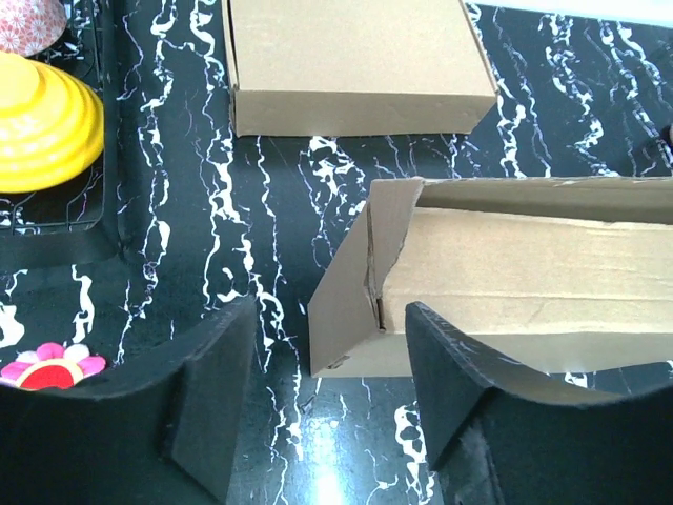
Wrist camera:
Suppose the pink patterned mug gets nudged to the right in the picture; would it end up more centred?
Yes
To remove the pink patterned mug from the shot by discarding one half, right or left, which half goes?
Left
